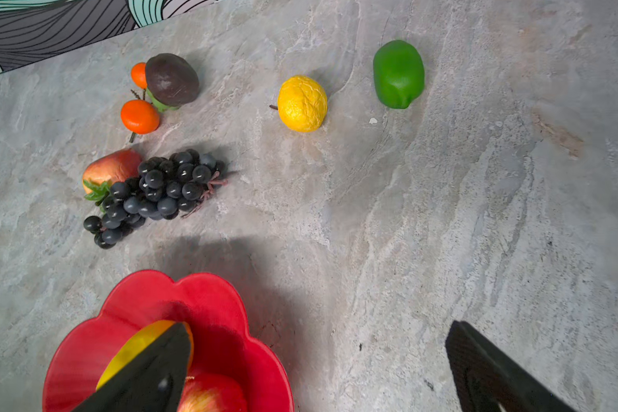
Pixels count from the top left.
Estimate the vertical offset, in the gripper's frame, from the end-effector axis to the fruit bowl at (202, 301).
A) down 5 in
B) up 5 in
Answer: A
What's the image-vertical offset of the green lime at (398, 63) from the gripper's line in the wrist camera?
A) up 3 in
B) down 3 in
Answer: A
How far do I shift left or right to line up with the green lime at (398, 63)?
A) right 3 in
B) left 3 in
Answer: A
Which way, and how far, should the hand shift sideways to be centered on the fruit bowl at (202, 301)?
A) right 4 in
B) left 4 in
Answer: B
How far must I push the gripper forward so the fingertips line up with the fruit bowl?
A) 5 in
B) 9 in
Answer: A
